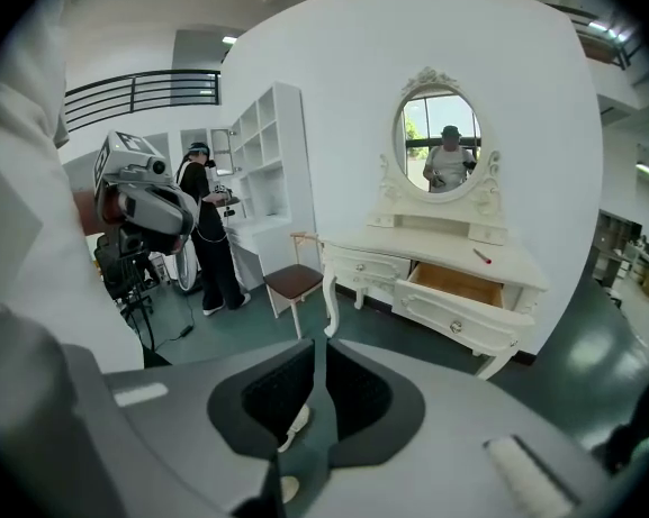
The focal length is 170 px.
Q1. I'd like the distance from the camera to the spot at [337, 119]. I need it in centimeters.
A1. 93.9 cm.

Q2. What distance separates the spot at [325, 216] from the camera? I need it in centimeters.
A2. 133.2 cm.

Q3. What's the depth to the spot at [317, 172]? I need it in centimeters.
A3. 122.9 cm.

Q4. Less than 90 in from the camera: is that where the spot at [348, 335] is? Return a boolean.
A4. True

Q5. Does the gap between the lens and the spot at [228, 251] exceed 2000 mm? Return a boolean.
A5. False

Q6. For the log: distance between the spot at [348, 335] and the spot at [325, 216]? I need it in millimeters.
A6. 915 mm.

